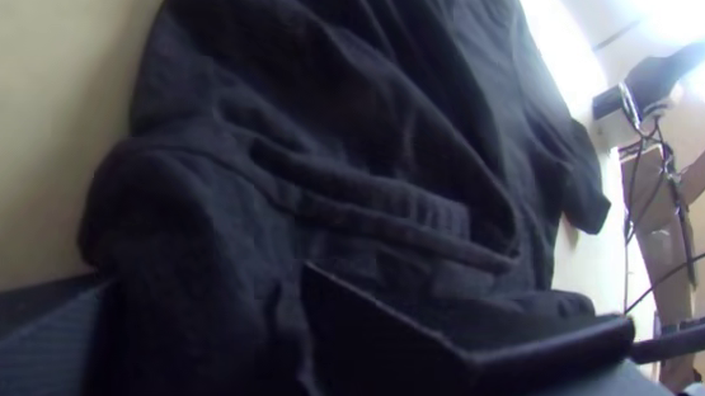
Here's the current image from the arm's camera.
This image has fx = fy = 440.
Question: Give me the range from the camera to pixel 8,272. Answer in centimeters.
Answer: 10.0 cm.

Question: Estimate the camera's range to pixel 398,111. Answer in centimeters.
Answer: 20.8 cm.

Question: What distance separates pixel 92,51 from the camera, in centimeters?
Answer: 13.6 cm.

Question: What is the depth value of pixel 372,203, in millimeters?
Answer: 181 mm.

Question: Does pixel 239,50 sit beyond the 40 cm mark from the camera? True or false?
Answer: False.

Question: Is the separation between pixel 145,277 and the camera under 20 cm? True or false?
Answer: True.

